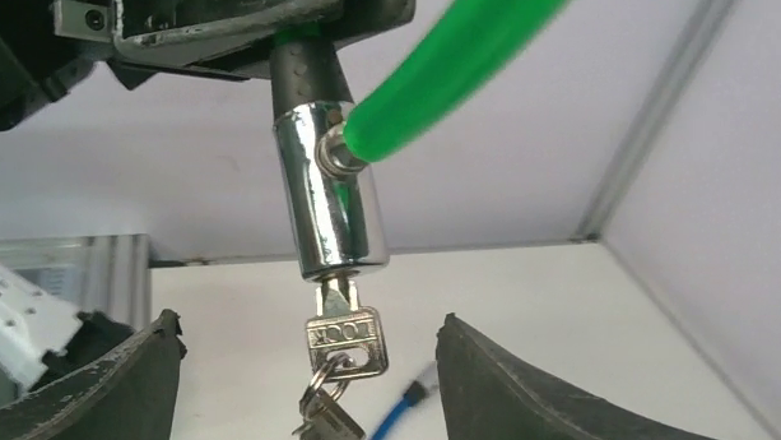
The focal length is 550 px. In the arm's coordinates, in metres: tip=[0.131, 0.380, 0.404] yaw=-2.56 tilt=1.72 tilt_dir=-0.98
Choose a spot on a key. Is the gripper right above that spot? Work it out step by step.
Key: at (344, 328)
Where the gripper would land: (310, 326)
Offset right in the picture ≈ 0.006 m
Offset up in the picture ≈ -0.015 m
Picture right, in the arm's axes = (cos(yaw), sin(yaw)) = (cos(-2.56), sin(-2.56)) = (-0.836, -0.549)
Picture up, in the arm's axes = (-sin(yaw), cos(yaw)) = (0.549, -0.836)
Move = offset right × picture right + offset up × picture up = 0.006 × (-0.836, -0.549) + (-0.015) × (0.549, -0.836) = (-0.013, 0.009) m
Target = tip + move = (0.131, 0.380) + (-0.013, 0.009) = (0.118, 0.389) m
Distance to move = √((-0.013)² + 0.009²) = 0.016 m
Lined up (within 0.02 m)? 0.016 < 0.02, so yes
